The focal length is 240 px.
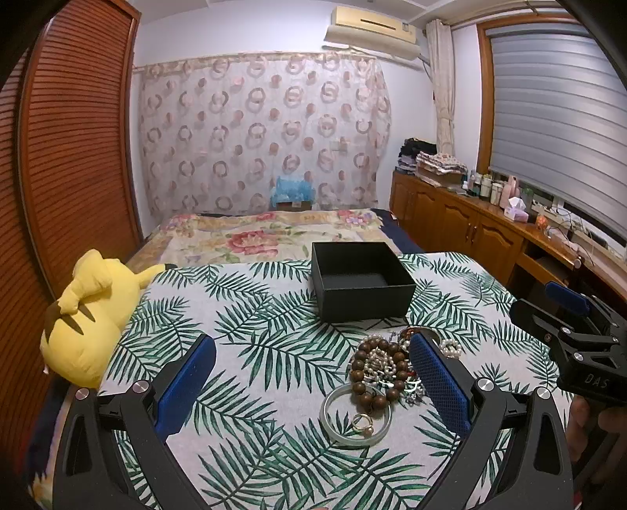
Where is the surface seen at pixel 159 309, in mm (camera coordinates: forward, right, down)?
(313, -235, 65)

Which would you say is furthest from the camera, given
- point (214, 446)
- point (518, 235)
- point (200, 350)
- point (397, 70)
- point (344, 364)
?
point (397, 70)

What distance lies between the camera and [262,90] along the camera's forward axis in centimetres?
161.0

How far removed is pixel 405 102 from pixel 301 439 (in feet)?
8.327

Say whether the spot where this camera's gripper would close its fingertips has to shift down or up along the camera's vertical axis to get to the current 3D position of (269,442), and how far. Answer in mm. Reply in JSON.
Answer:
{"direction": "down", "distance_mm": 125}

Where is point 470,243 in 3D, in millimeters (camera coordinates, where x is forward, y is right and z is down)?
(1313, 1019, -150)

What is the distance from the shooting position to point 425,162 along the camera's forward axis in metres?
1.633

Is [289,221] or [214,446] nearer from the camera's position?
[214,446]

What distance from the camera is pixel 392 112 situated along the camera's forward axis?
1.858 meters

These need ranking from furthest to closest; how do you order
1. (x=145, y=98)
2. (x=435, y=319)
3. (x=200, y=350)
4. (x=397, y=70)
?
(x=397, y=70), (x=145, y=98), (x=435, y=319), (x=200, y=350)

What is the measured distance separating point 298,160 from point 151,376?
2089 millimetres

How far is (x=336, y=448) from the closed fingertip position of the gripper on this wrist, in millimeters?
138

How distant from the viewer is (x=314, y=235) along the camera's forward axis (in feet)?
4.177

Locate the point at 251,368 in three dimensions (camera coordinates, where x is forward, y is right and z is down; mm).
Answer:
(249, -69, 113)

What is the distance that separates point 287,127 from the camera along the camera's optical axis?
1.833 metres

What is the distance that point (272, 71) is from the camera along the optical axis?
1.530 metres

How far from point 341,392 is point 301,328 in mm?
106

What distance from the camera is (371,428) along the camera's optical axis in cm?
18.7

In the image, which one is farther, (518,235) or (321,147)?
(321,147)

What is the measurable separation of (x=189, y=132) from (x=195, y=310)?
6.584ft

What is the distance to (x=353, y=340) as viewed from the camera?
29.2 centimetres

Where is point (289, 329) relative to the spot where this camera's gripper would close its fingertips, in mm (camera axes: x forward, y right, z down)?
(174, -30, 46)

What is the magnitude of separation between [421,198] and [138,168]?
254.8cm

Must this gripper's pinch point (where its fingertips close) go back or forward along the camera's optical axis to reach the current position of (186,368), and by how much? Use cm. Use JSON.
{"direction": "back", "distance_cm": 5.3}

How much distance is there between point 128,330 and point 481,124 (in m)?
2.323

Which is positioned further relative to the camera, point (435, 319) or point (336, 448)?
point (435, 319)

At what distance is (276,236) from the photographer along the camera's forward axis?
1.257 metres
